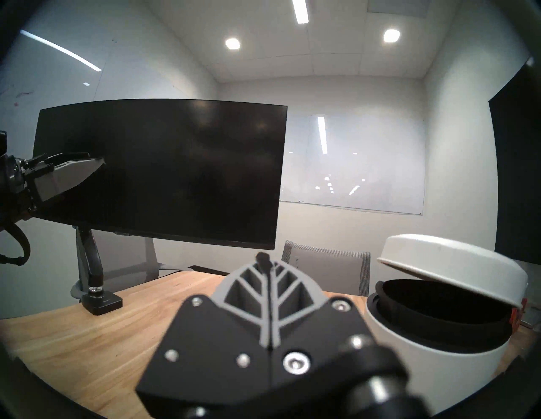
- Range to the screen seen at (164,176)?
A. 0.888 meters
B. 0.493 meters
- B. 0.493 meters
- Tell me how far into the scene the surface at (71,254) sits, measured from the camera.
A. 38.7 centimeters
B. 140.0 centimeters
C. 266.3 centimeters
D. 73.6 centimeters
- B. 140.0 centimeters
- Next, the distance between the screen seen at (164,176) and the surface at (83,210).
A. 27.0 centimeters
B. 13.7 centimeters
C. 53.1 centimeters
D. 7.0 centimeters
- A. 27.0 centimeters
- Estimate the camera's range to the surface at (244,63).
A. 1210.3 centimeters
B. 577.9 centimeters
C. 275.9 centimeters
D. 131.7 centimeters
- C. 275.9 centimeters
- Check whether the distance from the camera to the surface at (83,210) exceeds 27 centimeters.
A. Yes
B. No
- A. Yes
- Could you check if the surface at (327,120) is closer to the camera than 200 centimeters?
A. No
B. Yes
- A. No
